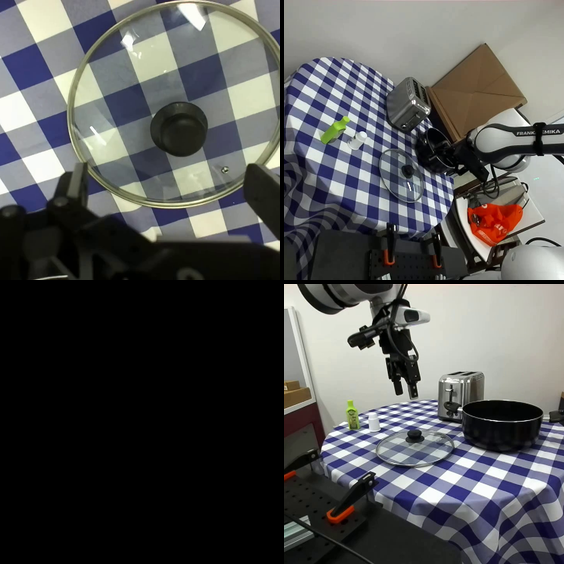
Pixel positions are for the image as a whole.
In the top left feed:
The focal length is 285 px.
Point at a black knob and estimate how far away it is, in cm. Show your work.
Position in the image: (183, 132)
Endpoints: (154, 115), (205, 140)
Size in the image = √((205 - 154)² + (140 - 115)²) = 57 px
Real size ≈ 5.5 cm
Depth = focal length · real size / size in the image = 285 · 5.5 / 57 = 27.5 cm
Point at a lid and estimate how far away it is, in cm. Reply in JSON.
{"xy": [180, 93], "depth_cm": 31.4}
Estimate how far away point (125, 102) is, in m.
0.323
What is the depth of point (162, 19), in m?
0.284
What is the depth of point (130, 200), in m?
0.369
